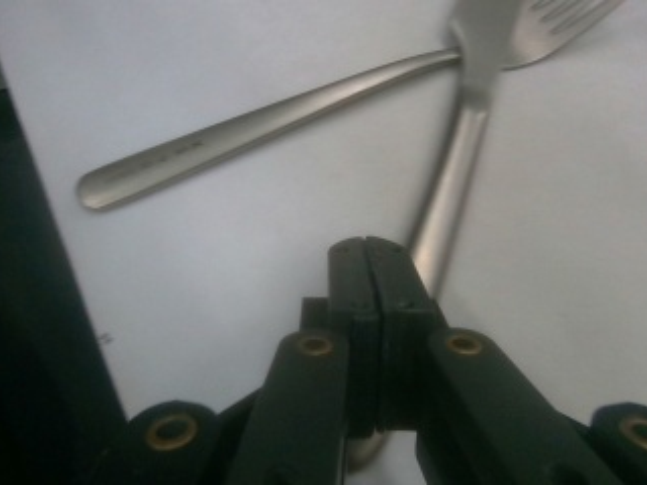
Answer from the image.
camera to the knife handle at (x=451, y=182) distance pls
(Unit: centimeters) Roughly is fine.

13cm

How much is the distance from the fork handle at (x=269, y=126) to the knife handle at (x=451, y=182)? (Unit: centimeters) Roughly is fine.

6cm

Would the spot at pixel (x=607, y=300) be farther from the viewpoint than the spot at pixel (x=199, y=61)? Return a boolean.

false

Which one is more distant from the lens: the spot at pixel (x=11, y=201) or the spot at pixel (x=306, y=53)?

the spot at pixel (x=11, y=201)

